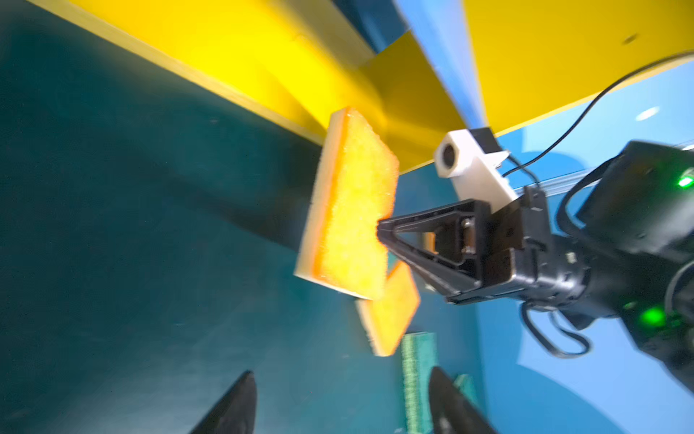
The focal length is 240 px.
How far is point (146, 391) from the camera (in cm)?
12.9
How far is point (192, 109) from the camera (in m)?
0.17
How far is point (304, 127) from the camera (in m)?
0.24
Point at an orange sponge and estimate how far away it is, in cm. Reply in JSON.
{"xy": [343, 256], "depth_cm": 15.7}
